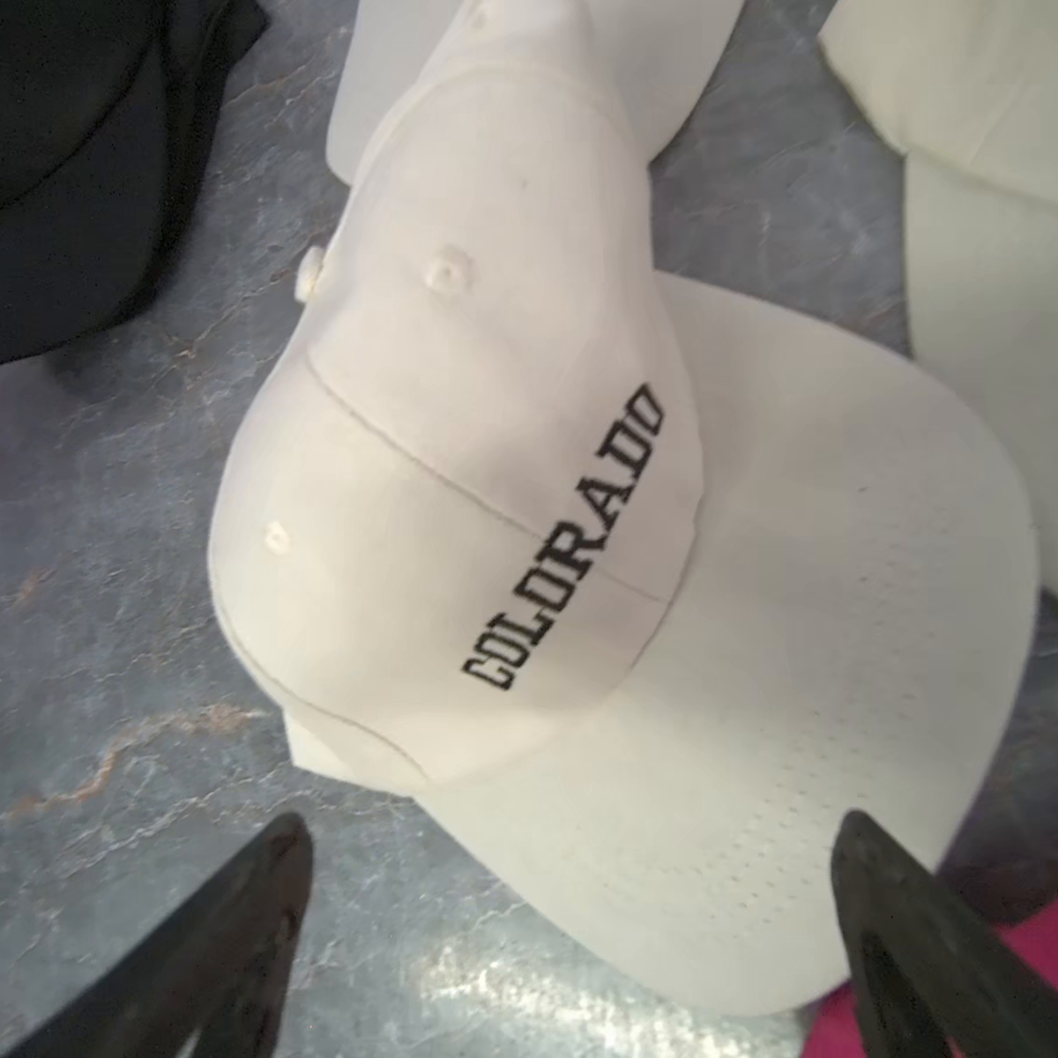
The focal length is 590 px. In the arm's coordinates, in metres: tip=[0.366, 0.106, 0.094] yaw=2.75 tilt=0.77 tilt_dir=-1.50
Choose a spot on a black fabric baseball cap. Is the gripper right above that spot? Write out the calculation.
Black fabric baseball cap: at (52, 104)
Spot straight below the gripper: (682, 765)
Error right in the image ≈ -0.273 m
Error up in the image ≈ 0.260 m
Image right, in the arm's axes = (cos(yaw), sin(yaw)) = (cos(2.75), sin(2.75)) = (-0.924, 0.382)
Image up, in the arm's axes = (-sin(yaw), cos(yaw)) = (-0.382, -0.924)
Move = error right × image right + error up × image up = -0.273 × (-0.924, 0.382) + 0.260 × (-0.382, -0.924) = (0.153, -0.345) m
Goal = tip + move = (0.366, 0.106) + (0.153, -0.345) = (0.519, -0.239) m
Length of the move = √(0.153² + (-0.345)²) = 0.377 m
Lined up (within 0.02 m)? 0.377 ≥ 0.02, so no
